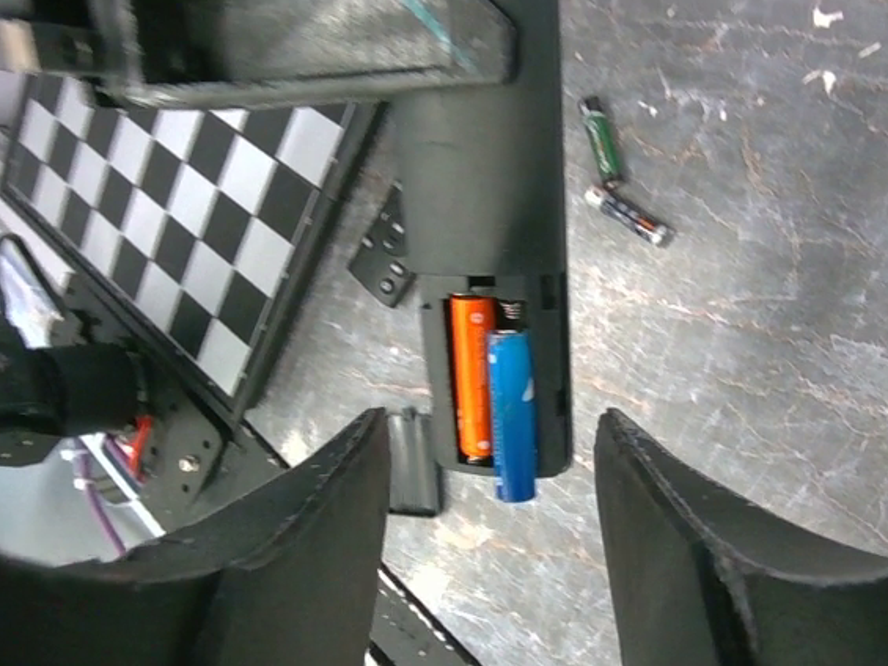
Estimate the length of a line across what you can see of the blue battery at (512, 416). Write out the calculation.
True size ≈ 4.2 cm
Edges: (508, 332), (518, 502)
Size in the image = sqrt((518 - 508)^2 + (502 - 332)^2) = 170 px
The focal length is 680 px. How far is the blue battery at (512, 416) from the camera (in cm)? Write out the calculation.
Depth = focal length * true size / size in the image = 680 * 4.2 / 170 = 16.8 cm
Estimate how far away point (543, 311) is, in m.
0.16
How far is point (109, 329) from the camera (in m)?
0.48
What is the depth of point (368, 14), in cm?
14.0
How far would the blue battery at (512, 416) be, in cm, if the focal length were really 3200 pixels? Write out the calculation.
Depth = focal length * true size / size in the image = 3200 * 4.2 / 170 = 79.1 cm
